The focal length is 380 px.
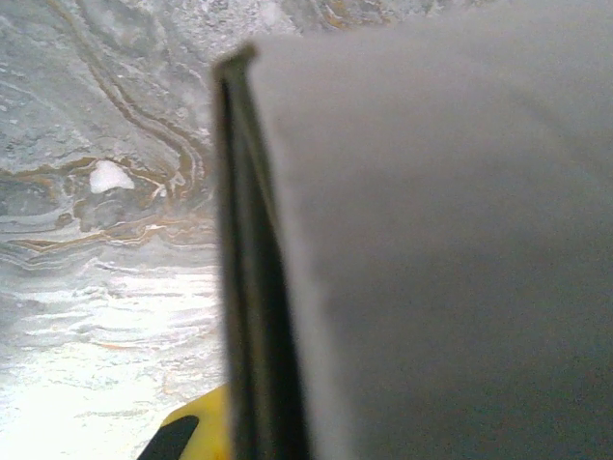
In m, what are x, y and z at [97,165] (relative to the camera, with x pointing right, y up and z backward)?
(-0.113, 0.035, -0.204)

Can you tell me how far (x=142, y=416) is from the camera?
0.28 metres

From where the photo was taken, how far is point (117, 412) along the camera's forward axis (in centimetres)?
26.7

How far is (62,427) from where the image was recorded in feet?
0.83

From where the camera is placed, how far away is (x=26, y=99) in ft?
0.59

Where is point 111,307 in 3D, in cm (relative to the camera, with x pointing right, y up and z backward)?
(-12.2, -4.9, -23.7)

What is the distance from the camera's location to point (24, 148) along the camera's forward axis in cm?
18.8

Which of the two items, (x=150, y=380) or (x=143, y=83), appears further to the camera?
(x=150, y=380)

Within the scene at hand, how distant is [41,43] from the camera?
176mm

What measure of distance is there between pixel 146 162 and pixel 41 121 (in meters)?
0.05

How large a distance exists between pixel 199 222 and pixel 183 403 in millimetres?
147

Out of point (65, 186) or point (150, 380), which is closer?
point (65, 186)

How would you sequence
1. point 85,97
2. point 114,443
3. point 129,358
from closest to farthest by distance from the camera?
1. point 85,97
2. point 129,358
3. point 114,443

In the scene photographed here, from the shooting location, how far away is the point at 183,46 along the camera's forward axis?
0.655 feet

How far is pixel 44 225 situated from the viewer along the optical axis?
0.20 metres

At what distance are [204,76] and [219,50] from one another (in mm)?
16

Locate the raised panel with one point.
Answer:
[452, 241]

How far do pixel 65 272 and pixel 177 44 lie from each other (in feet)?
0.47
